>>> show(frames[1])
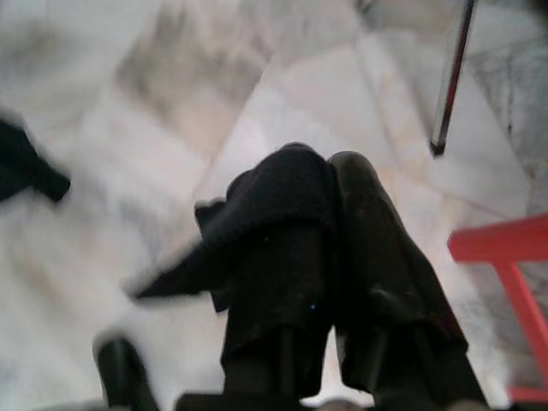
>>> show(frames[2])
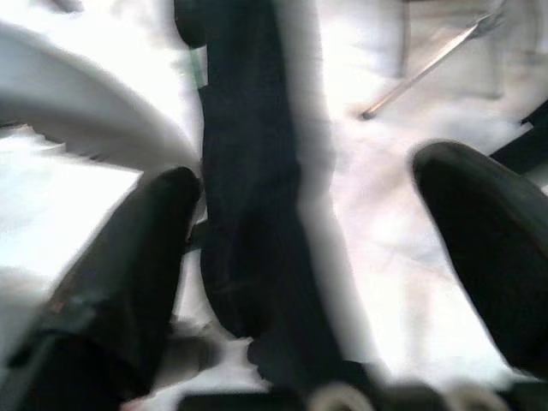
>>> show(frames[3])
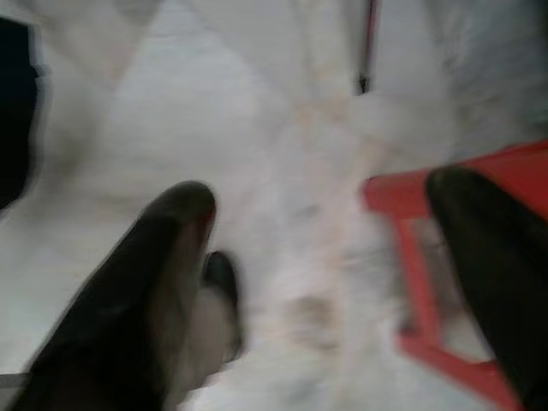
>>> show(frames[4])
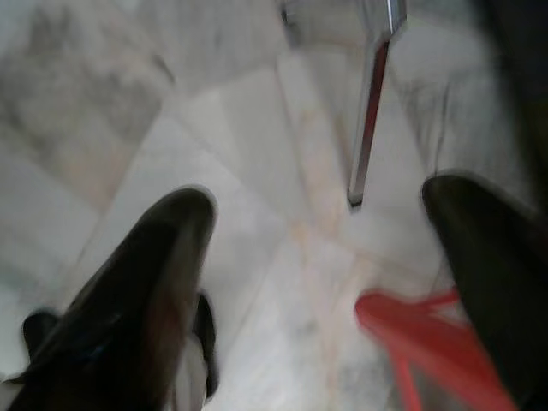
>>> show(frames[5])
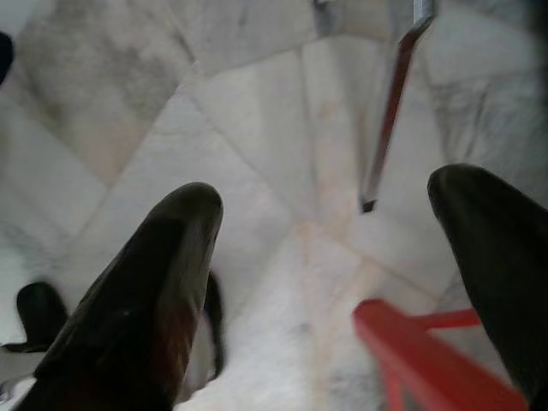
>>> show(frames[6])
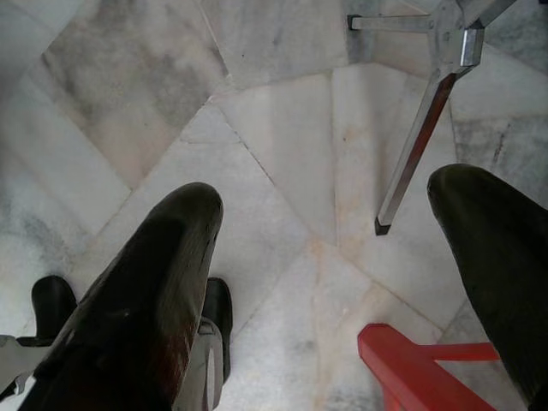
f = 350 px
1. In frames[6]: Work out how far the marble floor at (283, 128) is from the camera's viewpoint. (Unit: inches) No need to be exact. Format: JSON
{"estimate_in": 26}
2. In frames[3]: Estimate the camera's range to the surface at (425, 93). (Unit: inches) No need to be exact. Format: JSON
{"estimate_in": 30}
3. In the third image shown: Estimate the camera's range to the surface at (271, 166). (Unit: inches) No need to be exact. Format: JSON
{"estimate_in": 26}
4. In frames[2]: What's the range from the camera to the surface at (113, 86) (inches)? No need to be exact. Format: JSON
{"estimate_in": 13}
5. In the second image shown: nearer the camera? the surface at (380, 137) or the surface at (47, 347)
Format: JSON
{"estimate": "surface at (47, 347)"}
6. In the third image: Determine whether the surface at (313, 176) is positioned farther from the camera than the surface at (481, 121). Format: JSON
{"estimate": false}
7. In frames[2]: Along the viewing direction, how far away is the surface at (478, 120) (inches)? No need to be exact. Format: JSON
{"estimate_in": 41}
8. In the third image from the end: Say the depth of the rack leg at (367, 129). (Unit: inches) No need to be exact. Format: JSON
{"estimate_in": 20}
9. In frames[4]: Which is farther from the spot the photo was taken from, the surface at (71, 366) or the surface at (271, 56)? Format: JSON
{"estimate": "surface at (271, 56)"}
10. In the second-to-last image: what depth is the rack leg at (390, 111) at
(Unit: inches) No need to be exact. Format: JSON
{"estimate_in": 18}
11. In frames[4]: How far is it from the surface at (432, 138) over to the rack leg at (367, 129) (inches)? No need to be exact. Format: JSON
{"estimate_in": 11}
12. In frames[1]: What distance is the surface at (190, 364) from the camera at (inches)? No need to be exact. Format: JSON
{"estimate_in": 25}
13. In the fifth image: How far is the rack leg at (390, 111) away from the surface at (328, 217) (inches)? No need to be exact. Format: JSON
{"estimate_in": 10}
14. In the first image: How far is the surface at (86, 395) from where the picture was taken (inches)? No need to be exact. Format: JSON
{"estimate_in": 24}
